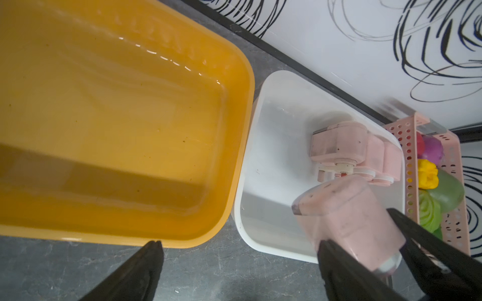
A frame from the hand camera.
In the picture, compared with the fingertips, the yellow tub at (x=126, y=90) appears higher.
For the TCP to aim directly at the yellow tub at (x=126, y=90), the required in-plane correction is 0.157 m left and 0.054 m up.
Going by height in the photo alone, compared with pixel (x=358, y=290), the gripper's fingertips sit higher.
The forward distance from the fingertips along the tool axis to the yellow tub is 0.184 m.
